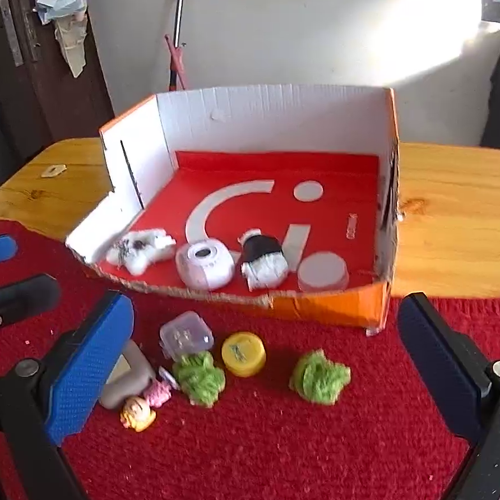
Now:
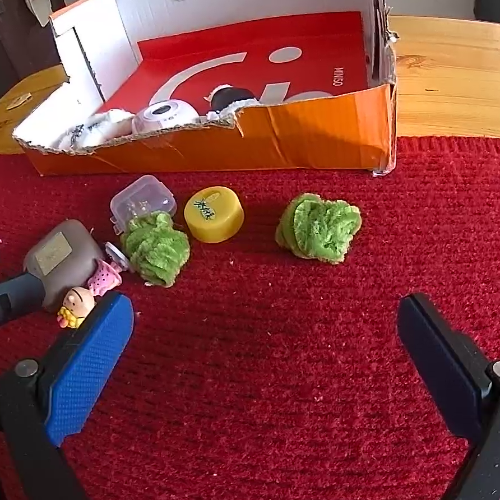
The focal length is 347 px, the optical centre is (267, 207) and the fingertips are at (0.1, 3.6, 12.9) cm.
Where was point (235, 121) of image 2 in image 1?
[269, 303]
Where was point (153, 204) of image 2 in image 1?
[196, 338]
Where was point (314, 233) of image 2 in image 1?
[316, 388]
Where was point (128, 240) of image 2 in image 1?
[180, 373]
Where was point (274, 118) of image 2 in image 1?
[298, 302]
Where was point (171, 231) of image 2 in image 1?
[212, 369]
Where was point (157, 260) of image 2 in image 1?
[202, 390]
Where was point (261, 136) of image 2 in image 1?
[286, 308]
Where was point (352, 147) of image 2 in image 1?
[352, 318]
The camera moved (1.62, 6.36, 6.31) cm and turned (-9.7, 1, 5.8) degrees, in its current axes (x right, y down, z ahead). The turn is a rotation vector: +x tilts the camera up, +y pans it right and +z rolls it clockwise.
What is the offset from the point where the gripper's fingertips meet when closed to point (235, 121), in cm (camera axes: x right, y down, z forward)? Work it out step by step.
Same point in image 1: (269, 303)
Lens distortion: small
Without the rotation = (269, 303) rotated by (9.7, -1, -5.8) degrees = (269, 242)
Shift in y = 242 - 121 = 121 px
Pixels from centre = 242 - 207 = 35 px
Depth = (focal length * move down - pixels from centre * move ahead) / shift = (347 * 6.36 - 35 * 6.31) / 121 = (2206.92 - 220.85) / 121 = 1986.07 / 121 = 16.4 cm
Right of the camera ~ -1.6 cm
Down from the camera ~ -4.2 cm
Offset = (right, down, depth) - fingertips = (-1.6, -4.2, 16.4) - (0.1, 3.6, 12.9) = (-1.7, -7.8, 3.5) cm
Between the fingers? no
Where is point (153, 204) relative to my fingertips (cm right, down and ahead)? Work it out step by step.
Same point in image 1: (196, 338)
Lens distortion: too large to triangulate
Estimated depth ~ 18.8 cm
Right of the camera ~ -6.4 cm
Down from the camera ~ -0.1 cm
Offset = (right, down, depth) - fingertips = (-6.4, -0.1, 18.8) - (0.1, 3.6, 12.9) = (-6.5, -3.7, 5.9) cm
Between the fingers? no
